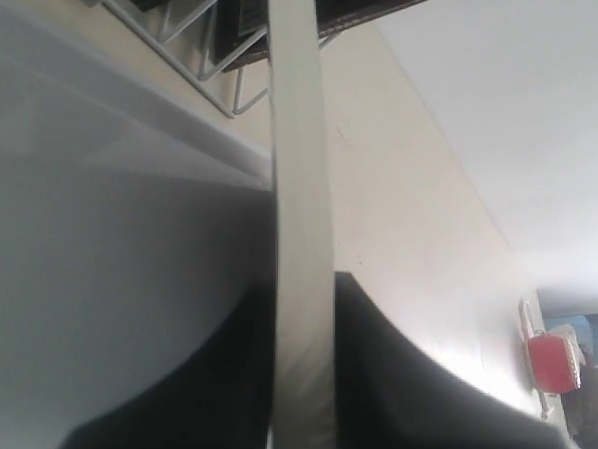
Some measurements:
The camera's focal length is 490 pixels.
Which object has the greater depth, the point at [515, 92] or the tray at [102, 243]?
point at [515, 92]
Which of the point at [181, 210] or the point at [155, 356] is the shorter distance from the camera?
point at [155, 356]
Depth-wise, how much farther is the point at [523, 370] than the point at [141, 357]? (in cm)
96
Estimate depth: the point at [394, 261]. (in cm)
52
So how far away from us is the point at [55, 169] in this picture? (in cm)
19
